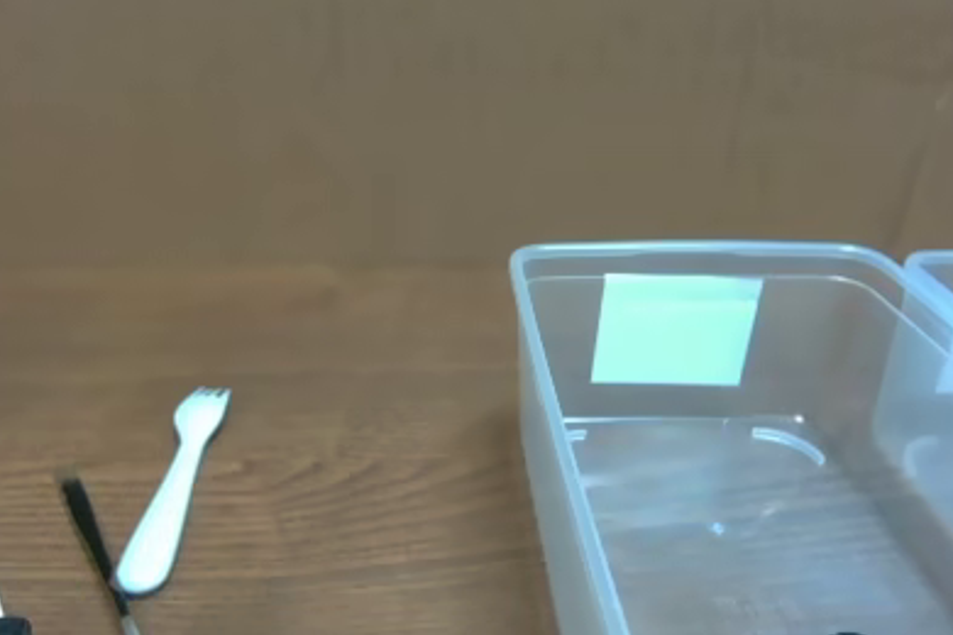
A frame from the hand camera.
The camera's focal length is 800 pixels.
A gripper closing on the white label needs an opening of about 8.2 centimeters.
